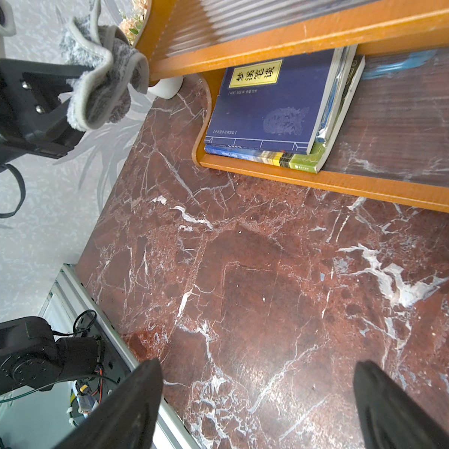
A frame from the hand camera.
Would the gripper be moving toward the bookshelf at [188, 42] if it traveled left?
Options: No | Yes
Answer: Yes
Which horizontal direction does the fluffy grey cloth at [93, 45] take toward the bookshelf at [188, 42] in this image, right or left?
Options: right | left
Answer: right
